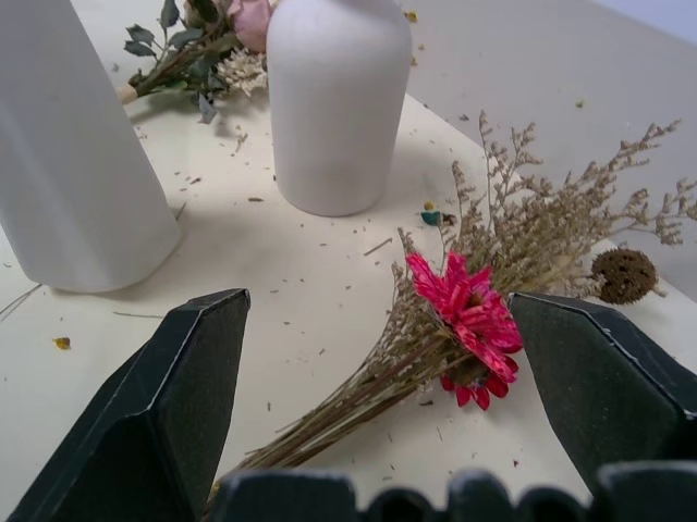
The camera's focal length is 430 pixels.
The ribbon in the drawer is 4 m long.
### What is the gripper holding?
The gripper doesn't appear to be holding anything; its jaws are open on either side of a dried bouquet.

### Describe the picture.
Open black gripper jaws reach toward a dried bouquet with a bright pink flower on a white table, with white vases, another bunch of flowers and scattered plant bits behind.

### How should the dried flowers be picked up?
Grip the bundled stems gently, since the dried pieces look brittle and could crumble.

### Let me know the depth of the grass bouquet at (478,295). Give it in inches.
7.9 in

### How far back from the lens is the surface at (218,52) (inches)?
13.7 in

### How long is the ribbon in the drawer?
The ribbon in the drawer is 4 m long.

